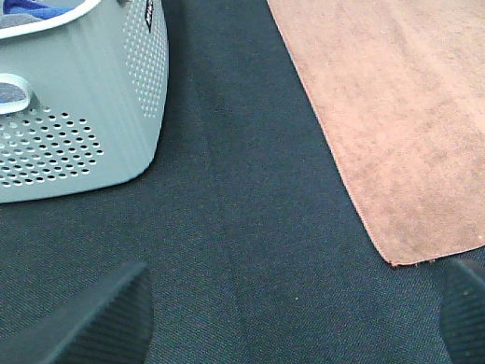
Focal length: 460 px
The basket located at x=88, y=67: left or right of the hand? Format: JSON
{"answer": "left"}
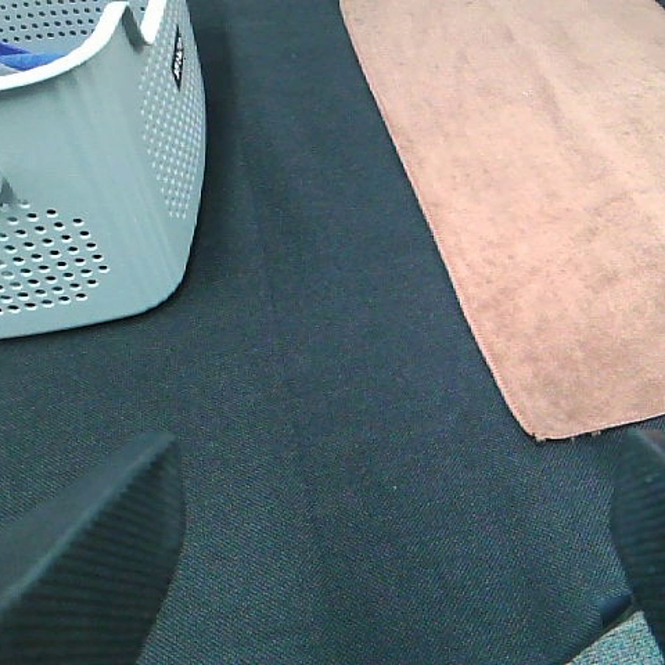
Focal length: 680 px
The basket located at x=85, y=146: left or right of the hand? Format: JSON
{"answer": "left"}
